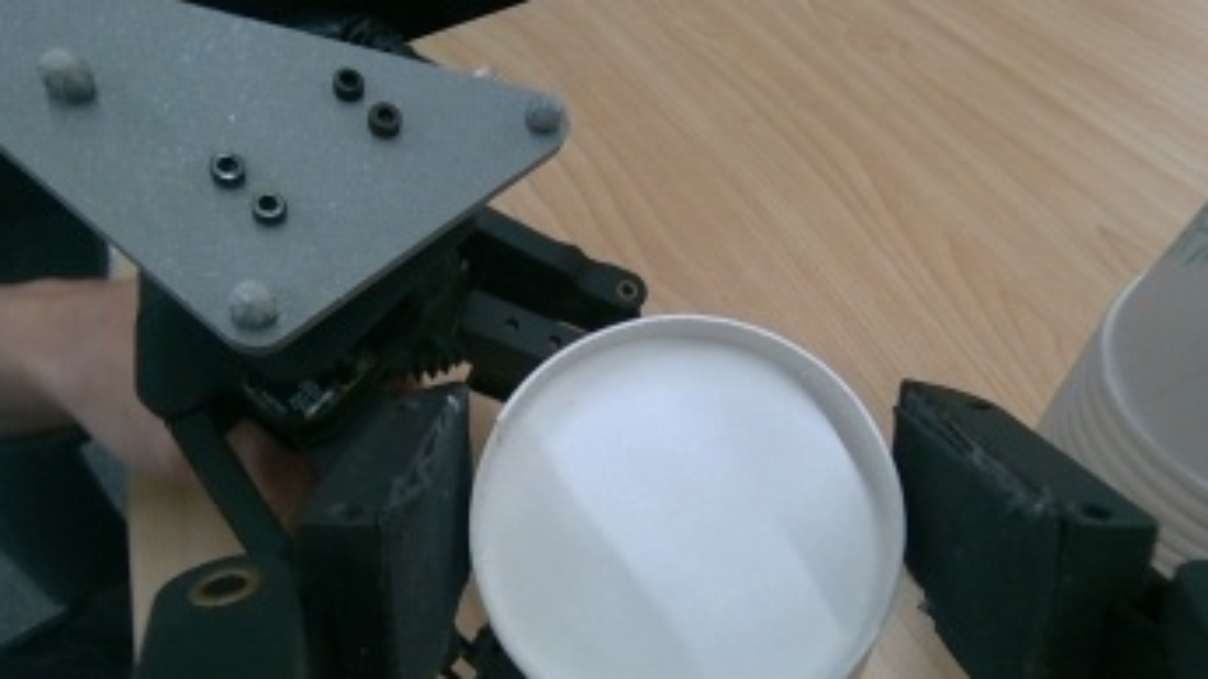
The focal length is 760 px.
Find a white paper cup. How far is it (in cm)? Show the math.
Position in the image: (691, 512)
Opposite edges: (485, 458), (884, 611)
Size in the image = sqrt((884 - 485)^2 + (611 - 458)^2) = 427 px
Physical size: about 4.9 cm
Distance from the camera = focal length * physical size / size in the image = 760 * 4.9 / 427 = 8.7 cm
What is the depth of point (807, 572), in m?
0.085
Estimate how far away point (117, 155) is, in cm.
10.7
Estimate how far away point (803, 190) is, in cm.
34.1
